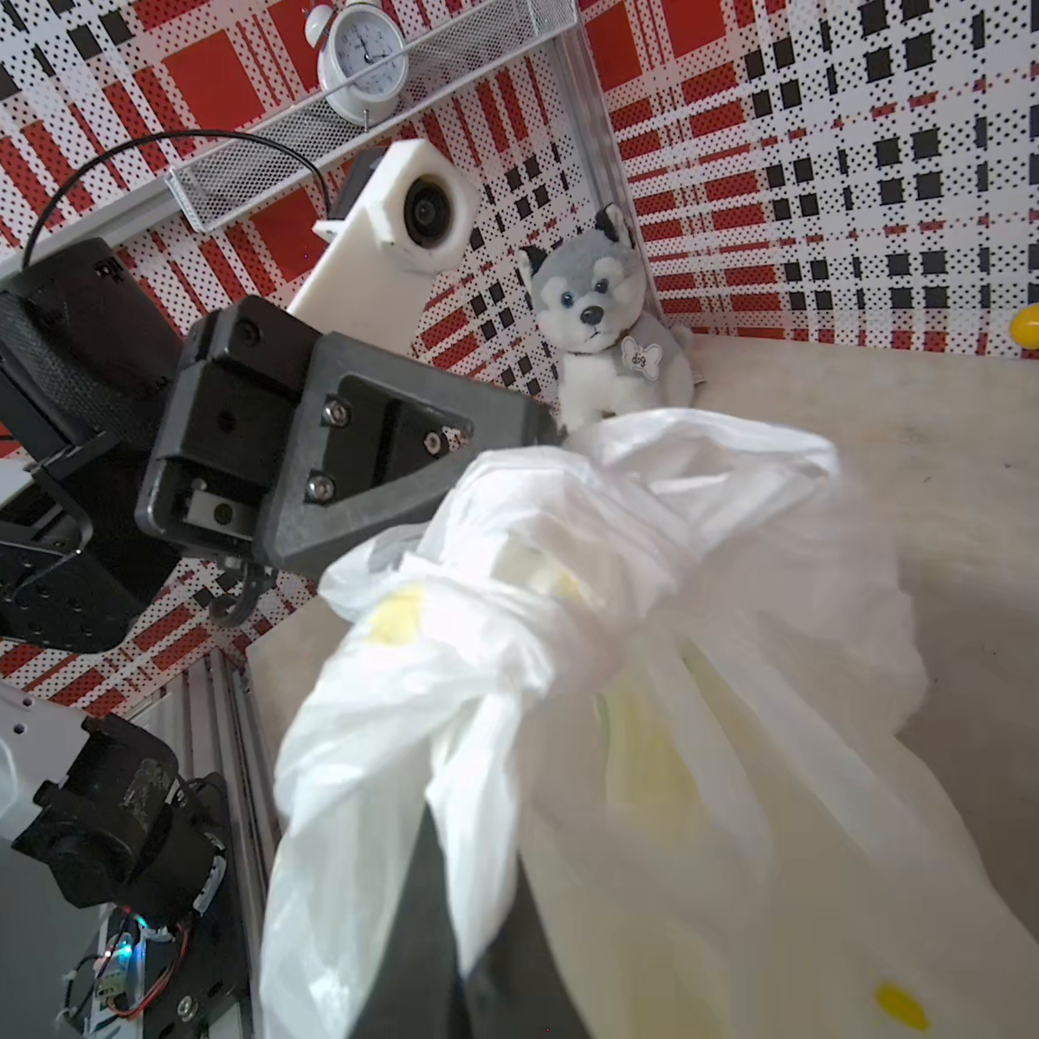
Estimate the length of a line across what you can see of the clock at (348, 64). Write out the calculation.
Actual size: about 8.5 cm
Opposite edges: (318, 74), (405, 47)
Apparent size = sqrt((405 - 318)^2 + (74 - 47)^2) = 91 px
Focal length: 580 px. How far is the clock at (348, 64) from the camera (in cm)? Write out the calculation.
Depth = focal length * actual size / apparent size = 580 * 8.5 / 91 = 54.2 cm
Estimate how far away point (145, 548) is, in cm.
25.3
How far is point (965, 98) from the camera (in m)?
0.462
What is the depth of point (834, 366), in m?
0.608
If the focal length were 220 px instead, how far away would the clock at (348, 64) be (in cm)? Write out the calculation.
Depth = focal length * actual size / apparent size = 220 * 8.5 / 91 = 20.5 cm
